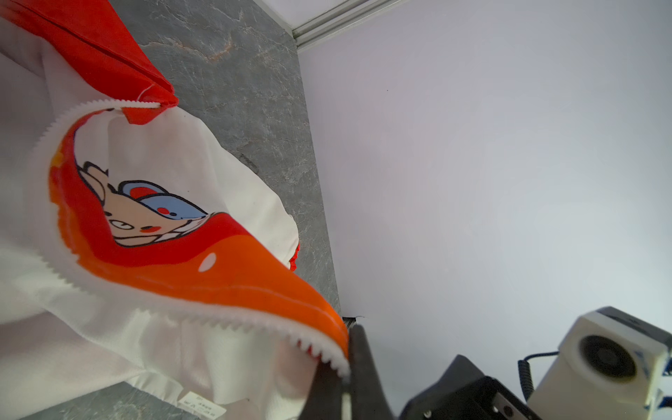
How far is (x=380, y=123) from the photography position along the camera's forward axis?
1.858ft

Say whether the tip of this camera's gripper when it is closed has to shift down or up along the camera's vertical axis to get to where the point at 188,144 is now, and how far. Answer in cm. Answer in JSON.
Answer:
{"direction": "up", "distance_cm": 11.4}

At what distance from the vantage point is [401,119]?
0.549 metres

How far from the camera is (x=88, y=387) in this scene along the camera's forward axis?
0.572 ft

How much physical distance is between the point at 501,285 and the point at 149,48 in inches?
27.58

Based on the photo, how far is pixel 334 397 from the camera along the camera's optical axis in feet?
0.202

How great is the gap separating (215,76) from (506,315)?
0.702 m

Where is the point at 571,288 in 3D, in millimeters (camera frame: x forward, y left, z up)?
(476, -466, -155)

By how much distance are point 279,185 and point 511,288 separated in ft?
1.743

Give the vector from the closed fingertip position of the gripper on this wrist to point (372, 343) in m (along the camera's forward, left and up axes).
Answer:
(0.560, -0.090, -0.304)

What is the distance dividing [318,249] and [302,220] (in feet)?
0.271

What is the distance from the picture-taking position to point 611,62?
0.410 m

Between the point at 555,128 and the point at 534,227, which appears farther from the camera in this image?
the point at 534,227

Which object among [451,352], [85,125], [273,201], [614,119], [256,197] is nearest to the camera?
[85,125]

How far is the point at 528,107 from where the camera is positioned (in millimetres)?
461

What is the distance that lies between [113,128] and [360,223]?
492 mm

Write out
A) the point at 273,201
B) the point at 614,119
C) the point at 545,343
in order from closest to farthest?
the point at 273,201, the point at 614,119, the point at 545,343

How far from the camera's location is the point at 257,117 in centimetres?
40.4

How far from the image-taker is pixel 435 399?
138mm

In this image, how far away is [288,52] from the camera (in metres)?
0.526

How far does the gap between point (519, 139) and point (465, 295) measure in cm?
33.6

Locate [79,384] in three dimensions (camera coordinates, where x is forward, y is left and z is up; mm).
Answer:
(170, 187, -120)

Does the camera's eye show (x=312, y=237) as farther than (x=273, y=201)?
Yes

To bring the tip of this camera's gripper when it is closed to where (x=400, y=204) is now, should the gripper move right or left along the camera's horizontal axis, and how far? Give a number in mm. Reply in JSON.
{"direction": "right", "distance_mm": 147}

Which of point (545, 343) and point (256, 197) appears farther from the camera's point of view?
point (545, 343)

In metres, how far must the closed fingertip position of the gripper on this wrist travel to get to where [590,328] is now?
0.144

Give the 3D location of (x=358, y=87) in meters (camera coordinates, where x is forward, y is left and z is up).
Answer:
(0.574, -0.045, 0.270)
